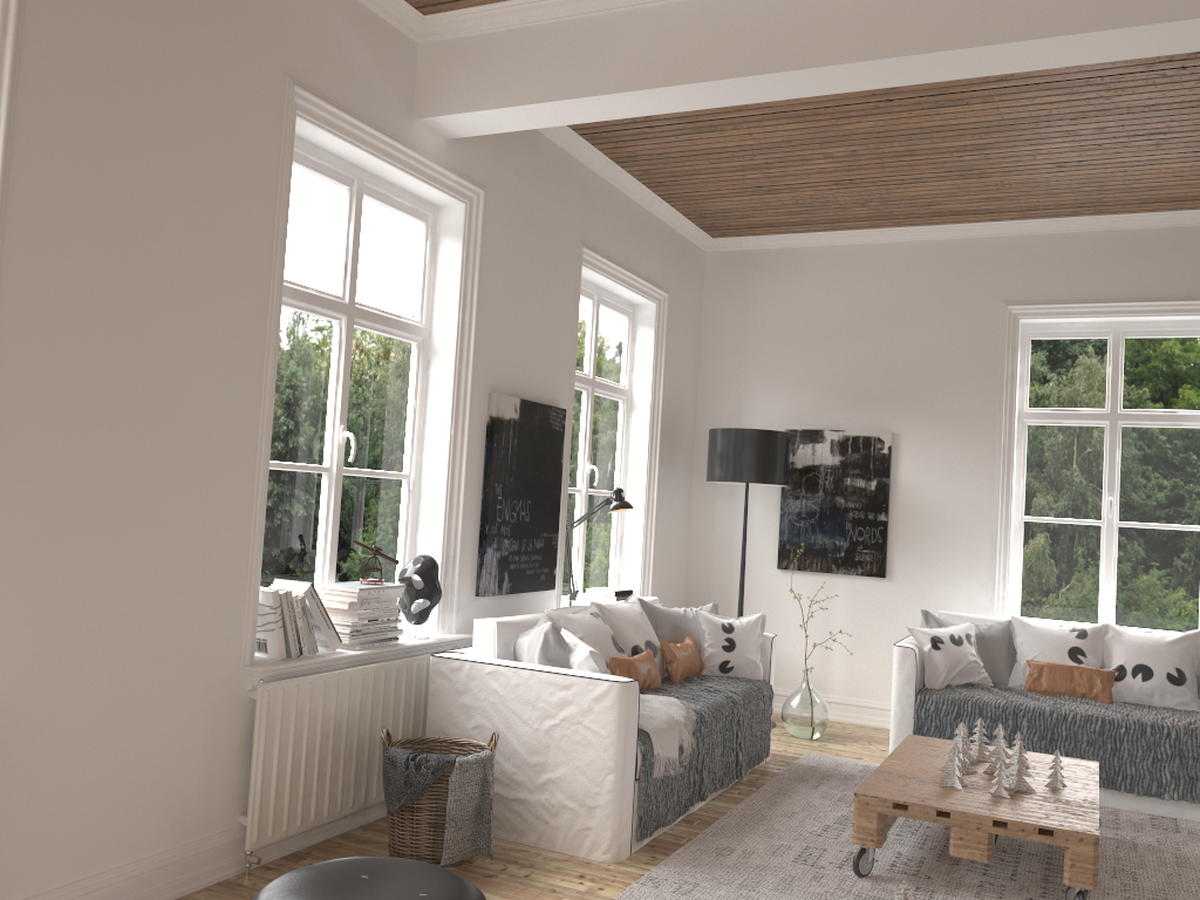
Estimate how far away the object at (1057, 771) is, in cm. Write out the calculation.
Edges: (1057, 748), (1047, 787)
True size ≈ 14.9 cm
Size in the image = √((1057 − 1047)² + (787 − 748)²) = 40 px
Focal length ≈ 1040 px
Depth = focal length × true size ÷ size in the image = 1040 × 14.9 ÷ 40 = 387.4 cm
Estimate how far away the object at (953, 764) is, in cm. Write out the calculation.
Edges: (953, 740), (949, 787)
True size ≈ 17.4 cm
Size in the image = √((953 − 949)² + (787 − 740)²) = 47 px
Depth = focal length × true size ÷ size in the image = 1040 × 17.4 ÷ 47 = 385.0 cm
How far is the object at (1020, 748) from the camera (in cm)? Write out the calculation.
Edges: (1016, 732), (1025, 771)
True size ≈ 16.0 cm
Size in the image = √((1025 − 1016)² + (771 − 732)²) = 40 px
Depth = focal length × true size ÷ size in the image = 1040 × 16.0 ÷ 40 = 416.0 cm
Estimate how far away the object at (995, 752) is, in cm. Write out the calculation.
Edges: (1001, 723), (985, 774)
True size ≈ 20.9 cm
Size in the image = √((1001 − 985)² + (774 − 723)²) = 53 px
Depth = focal length × true size ÷ size in the image = 1040 × 20.9 ÷ 53 = 410.1 cm
